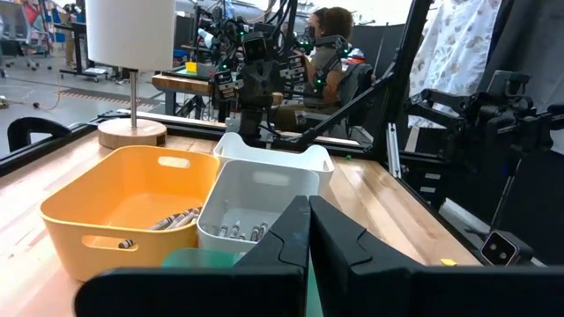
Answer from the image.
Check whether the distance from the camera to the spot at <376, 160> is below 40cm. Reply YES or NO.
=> NO
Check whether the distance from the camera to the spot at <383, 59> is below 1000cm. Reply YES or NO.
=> YES
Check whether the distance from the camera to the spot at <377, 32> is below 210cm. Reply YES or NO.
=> NO
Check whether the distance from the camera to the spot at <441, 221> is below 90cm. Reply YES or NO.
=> YES
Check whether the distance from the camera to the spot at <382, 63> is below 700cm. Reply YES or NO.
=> YES
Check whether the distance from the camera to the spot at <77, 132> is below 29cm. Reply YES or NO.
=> NO
